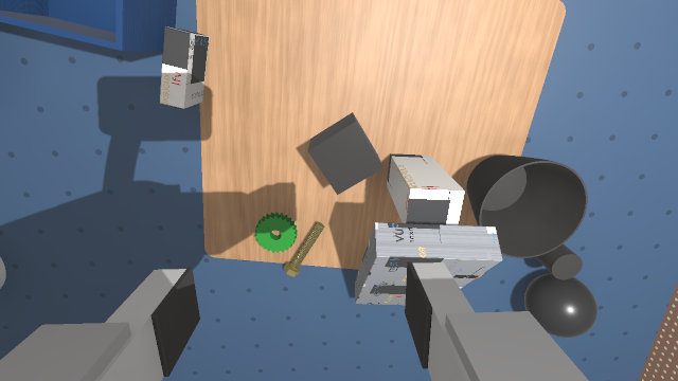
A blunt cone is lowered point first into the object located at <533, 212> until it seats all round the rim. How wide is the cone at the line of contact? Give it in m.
0.09
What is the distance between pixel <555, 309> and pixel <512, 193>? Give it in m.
0.12
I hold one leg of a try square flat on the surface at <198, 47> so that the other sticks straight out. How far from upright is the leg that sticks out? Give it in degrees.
90
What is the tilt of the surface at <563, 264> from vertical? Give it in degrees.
89
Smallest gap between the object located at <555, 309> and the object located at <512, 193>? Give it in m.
0.08
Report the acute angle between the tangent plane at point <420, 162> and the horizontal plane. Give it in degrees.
90
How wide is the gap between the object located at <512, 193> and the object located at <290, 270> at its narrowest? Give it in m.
0.15
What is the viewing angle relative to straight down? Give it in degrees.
22
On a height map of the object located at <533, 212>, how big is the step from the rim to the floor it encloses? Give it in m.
0.07
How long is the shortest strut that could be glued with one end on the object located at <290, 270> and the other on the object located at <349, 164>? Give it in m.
0.05
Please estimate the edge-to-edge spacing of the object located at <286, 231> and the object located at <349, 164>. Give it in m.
0.07
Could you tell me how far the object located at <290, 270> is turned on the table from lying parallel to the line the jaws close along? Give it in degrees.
58
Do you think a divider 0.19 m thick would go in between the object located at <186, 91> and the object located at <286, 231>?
No
